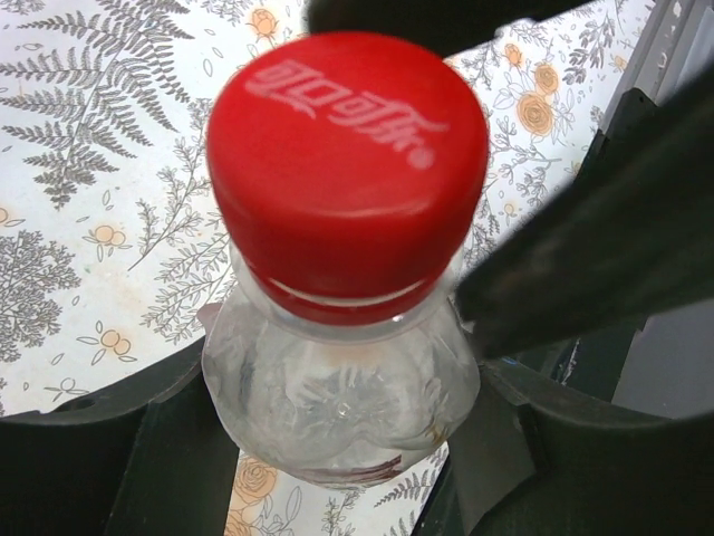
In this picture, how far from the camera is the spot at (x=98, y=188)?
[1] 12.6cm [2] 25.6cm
[2] 25.6cm
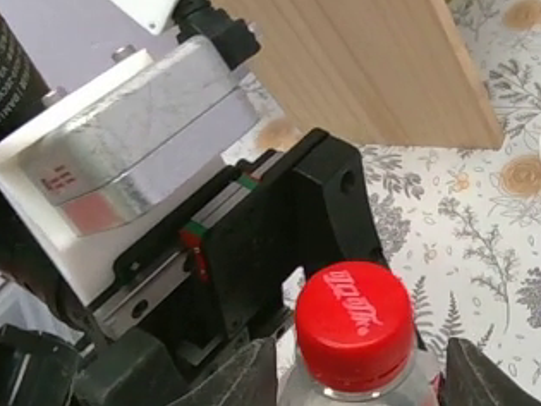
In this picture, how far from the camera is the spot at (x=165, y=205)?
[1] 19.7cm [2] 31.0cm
[1] 19.7cm
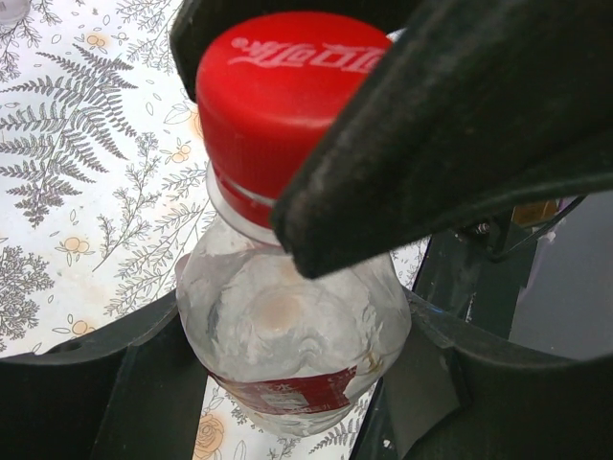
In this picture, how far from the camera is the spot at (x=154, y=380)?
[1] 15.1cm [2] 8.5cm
[2] 8.5cm
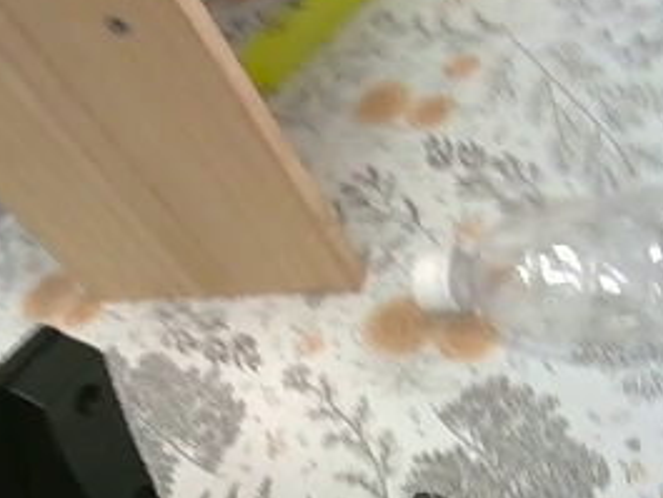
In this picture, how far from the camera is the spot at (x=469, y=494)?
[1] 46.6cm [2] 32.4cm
[1] 46.6cm
